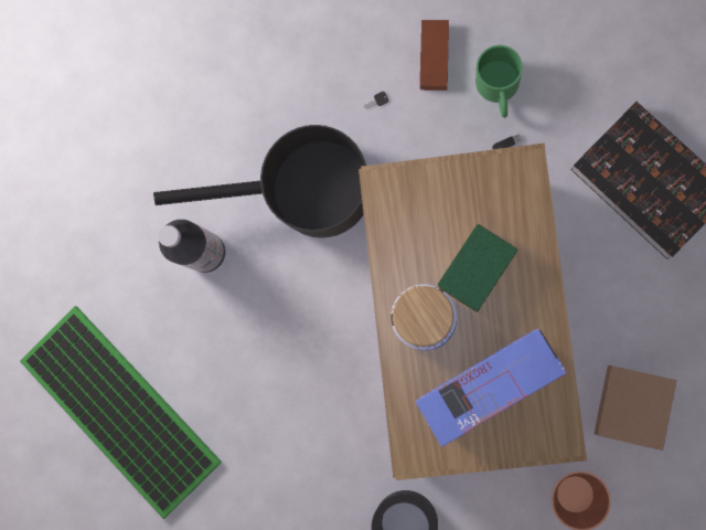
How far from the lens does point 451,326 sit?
1180mm

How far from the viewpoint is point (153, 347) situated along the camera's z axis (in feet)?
5.22

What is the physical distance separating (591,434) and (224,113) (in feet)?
2.63

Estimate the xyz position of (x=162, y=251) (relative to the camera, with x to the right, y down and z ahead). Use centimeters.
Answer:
(-28.7, -2.1, 144.7)

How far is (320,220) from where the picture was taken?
5.174ft

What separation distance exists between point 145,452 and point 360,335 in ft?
1.30

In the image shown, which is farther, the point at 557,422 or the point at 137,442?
the point at 137,442

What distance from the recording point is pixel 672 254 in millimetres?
1477

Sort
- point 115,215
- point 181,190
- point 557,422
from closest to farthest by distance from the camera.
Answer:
point 557,422 < point 181,190 < point 115,215

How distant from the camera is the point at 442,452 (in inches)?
49.78

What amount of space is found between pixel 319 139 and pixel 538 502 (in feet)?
2.24

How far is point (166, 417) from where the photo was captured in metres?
1.56

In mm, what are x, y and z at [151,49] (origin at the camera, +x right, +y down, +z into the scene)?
(-346, -371, 1645)

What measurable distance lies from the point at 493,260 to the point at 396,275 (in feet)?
0.44

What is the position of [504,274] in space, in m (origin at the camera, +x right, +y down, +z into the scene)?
(0.205, 0.013, 1.280)

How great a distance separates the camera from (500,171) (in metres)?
1.29

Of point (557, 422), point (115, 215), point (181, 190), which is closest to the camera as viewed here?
point (557, 422)

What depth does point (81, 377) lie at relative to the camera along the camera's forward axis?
1581 millimetres

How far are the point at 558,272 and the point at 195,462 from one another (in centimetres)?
67.3

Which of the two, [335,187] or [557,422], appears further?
[335,187]

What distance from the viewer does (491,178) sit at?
129.5 centimetres

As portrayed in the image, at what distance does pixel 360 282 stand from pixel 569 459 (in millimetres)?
477
